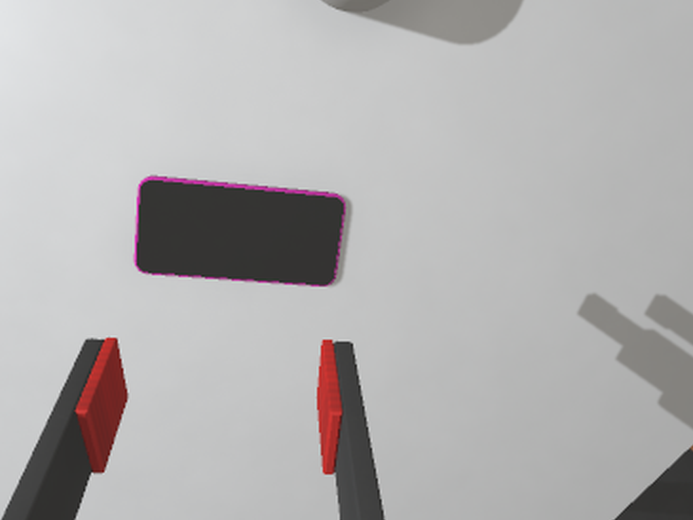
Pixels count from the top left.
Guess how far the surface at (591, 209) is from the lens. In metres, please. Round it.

0.44 m.

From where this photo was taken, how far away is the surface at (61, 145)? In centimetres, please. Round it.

33 cm.

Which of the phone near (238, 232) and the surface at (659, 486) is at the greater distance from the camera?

The surface at (659, 486).

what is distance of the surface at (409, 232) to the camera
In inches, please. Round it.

16 in.

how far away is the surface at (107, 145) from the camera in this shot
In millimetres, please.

334 mm.

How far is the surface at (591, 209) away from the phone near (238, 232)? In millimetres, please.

295 mm.

